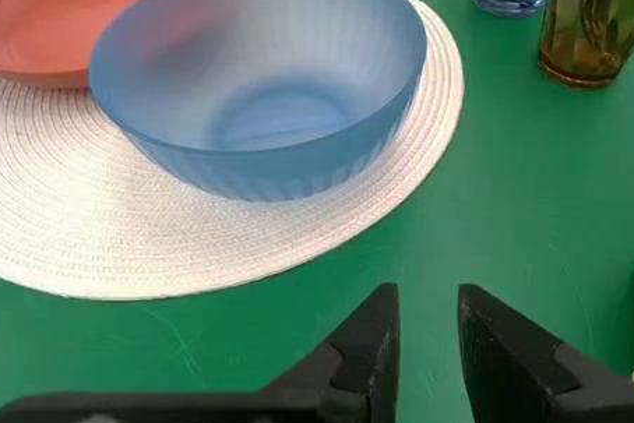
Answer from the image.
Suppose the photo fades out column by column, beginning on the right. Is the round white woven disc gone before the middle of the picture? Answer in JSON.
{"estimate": "no"}
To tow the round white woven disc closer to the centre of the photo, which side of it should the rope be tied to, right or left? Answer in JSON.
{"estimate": "right"}
